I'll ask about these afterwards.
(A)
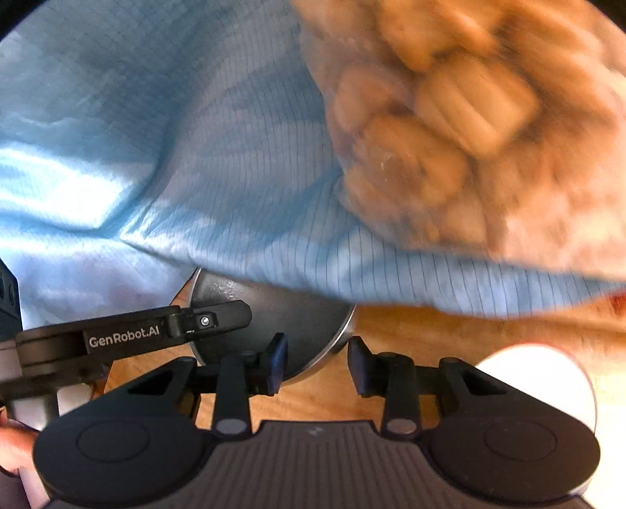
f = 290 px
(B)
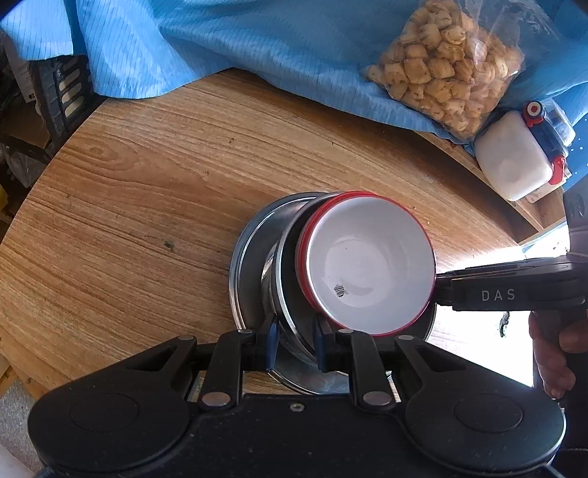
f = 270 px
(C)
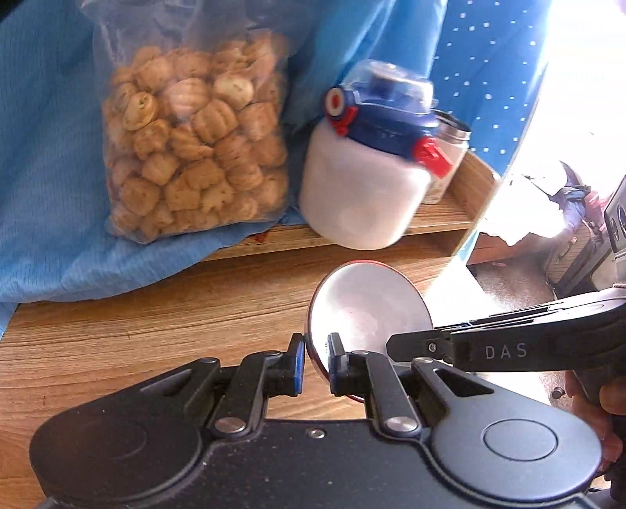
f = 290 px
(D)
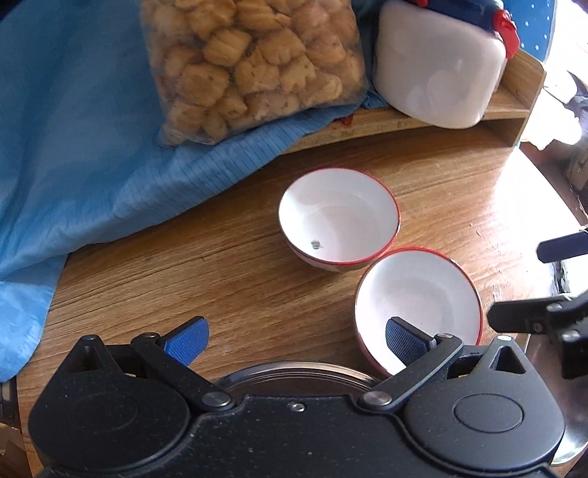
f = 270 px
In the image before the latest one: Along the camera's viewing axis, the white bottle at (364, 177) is 21.0 centimeters out.
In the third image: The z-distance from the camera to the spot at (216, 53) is 15.7 centimeters.
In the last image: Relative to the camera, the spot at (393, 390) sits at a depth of 6.2 centimeters.
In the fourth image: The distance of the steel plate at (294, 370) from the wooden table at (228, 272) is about 10.2 centimeters.
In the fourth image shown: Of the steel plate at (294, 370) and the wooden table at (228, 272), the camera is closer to the steel plate.
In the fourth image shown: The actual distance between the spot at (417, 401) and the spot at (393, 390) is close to 0.9 centimeters.
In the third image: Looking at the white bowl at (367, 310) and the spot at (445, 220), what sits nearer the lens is the white bowl at (367, 310).
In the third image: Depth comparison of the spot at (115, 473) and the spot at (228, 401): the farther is the spot at (228, 401).
